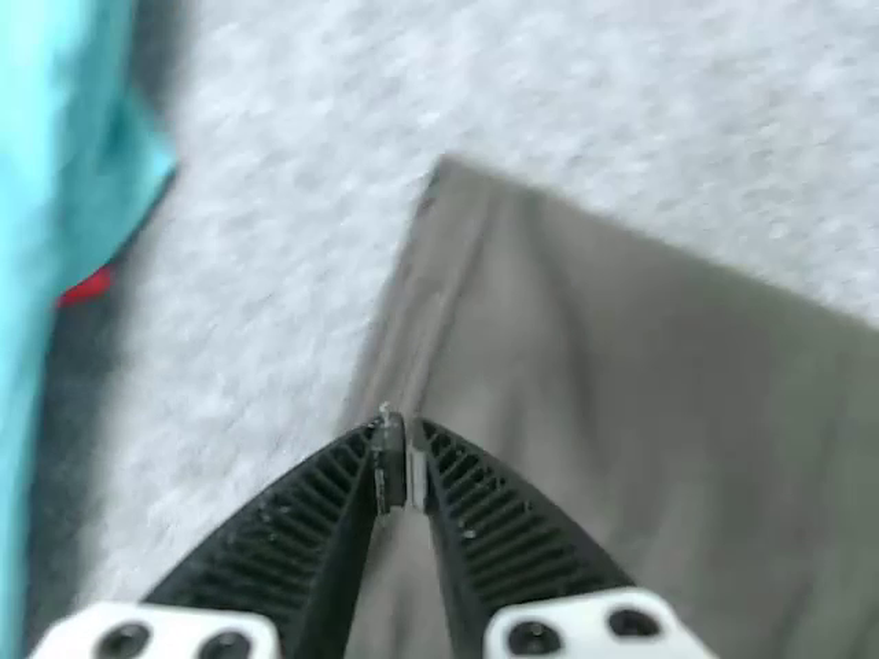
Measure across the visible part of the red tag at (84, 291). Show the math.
Physical size ≈ 1.9 cm
Opposite edges: (62, 307), (110, 274)
Size in the image = √((110 - 62)² + (307 - 274)²) = 58 px
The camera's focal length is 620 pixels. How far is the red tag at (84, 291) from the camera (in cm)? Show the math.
Distance from the camera = focal length · physical size / size in the image = 620 · 1.9 / 58 = 20.3 cm
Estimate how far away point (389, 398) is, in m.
0.208
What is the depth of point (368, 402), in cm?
20.8
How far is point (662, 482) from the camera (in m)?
0.217
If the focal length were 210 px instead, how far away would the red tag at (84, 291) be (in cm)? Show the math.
Distance from the camera = focal length · physical size / size in the image = 210 · 1.9 / 58 = 6.9 cm
